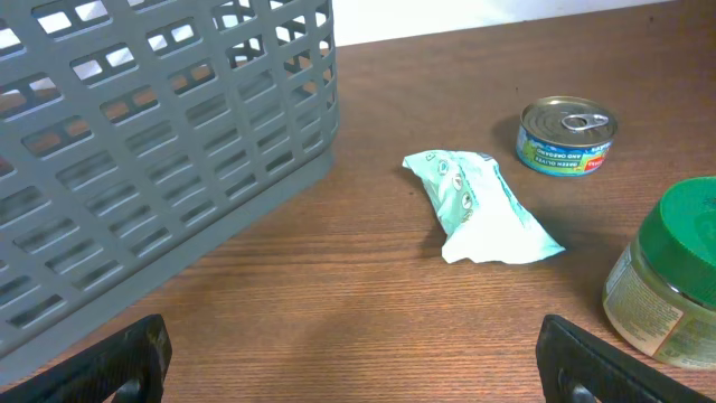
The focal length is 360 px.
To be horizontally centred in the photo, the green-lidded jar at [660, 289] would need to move left.
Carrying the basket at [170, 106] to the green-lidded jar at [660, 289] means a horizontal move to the right in the frame.
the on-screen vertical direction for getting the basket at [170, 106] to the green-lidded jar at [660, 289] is down
